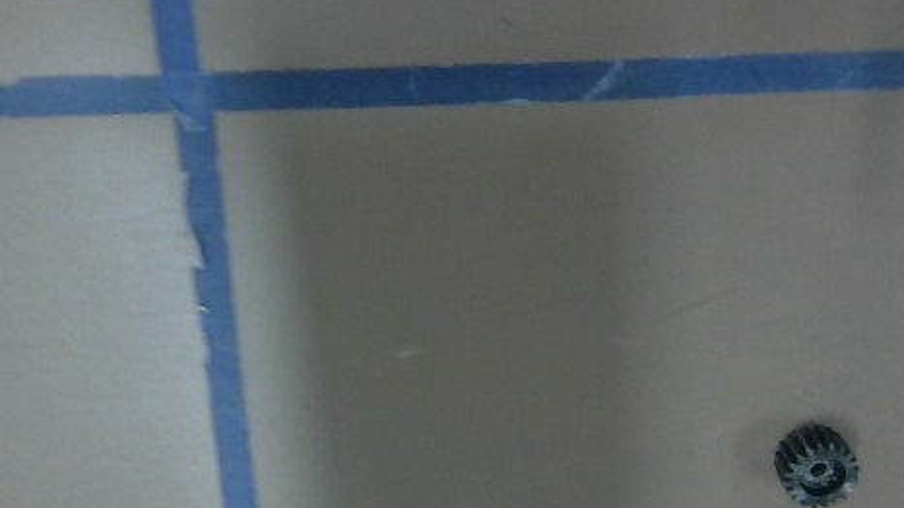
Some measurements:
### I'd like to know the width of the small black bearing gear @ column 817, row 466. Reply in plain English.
The small black bearing gear @ column 817, row 466 measures 2.2 cm across.

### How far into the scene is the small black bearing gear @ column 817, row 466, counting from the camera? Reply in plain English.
The small black bearing gear @ column 817, row 466 is at a depth of 26.3 cm.

